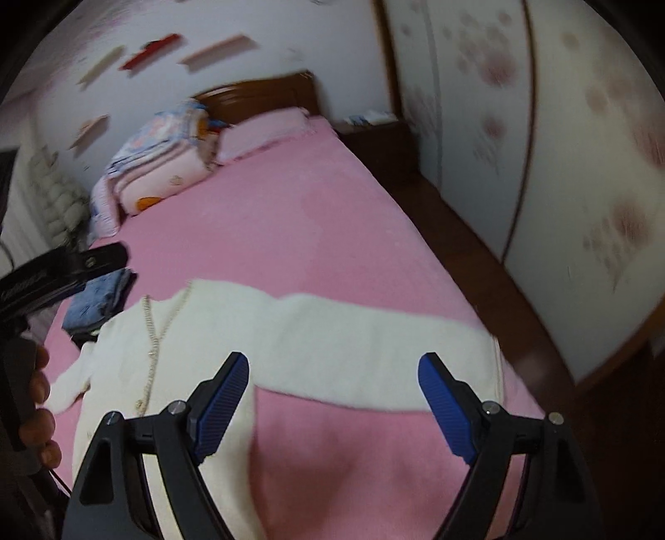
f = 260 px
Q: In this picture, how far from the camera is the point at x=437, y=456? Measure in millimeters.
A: It's about 254 mm away.
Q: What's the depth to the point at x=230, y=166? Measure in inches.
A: Depth: 51.1 in.
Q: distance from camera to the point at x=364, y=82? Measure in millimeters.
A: About 1501 mm.
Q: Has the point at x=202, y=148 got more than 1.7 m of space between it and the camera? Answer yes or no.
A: no
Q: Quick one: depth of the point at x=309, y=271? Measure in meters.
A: Maybe 0.554 m.
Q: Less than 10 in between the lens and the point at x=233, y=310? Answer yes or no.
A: no
